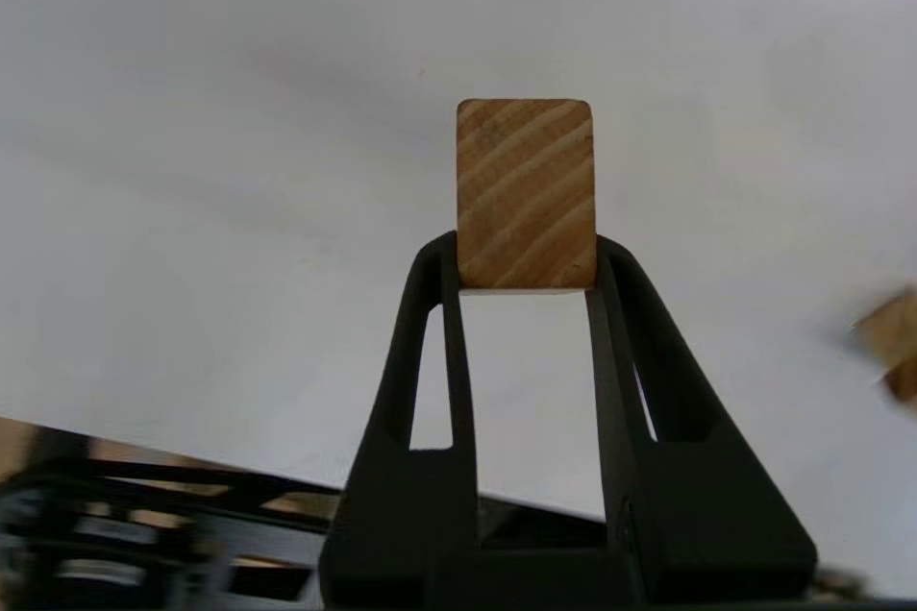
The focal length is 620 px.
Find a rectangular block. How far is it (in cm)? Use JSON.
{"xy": [527, 235], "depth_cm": 10.5}
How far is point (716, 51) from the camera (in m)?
0.204
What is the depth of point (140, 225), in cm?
23.7
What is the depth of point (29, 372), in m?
0.284
